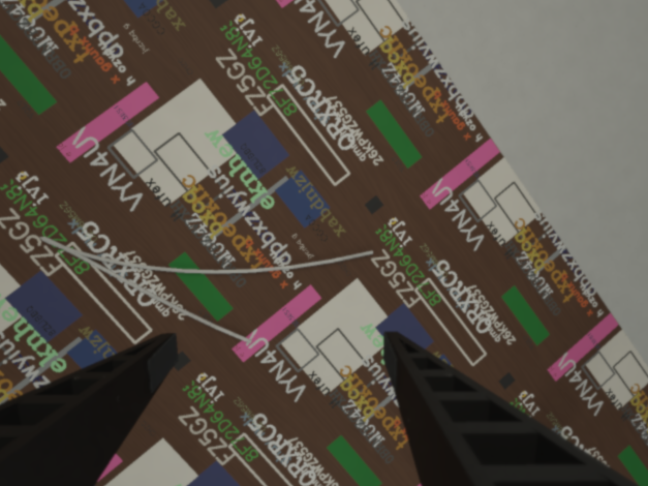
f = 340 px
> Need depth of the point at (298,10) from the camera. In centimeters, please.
about 35.3 cm
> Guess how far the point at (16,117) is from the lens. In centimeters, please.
about 32.3 cm
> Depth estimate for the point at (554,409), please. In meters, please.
about 0.416 m
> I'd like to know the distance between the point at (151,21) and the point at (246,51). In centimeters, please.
about 9.6 cm
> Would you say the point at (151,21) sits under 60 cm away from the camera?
yes
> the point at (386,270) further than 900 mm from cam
no
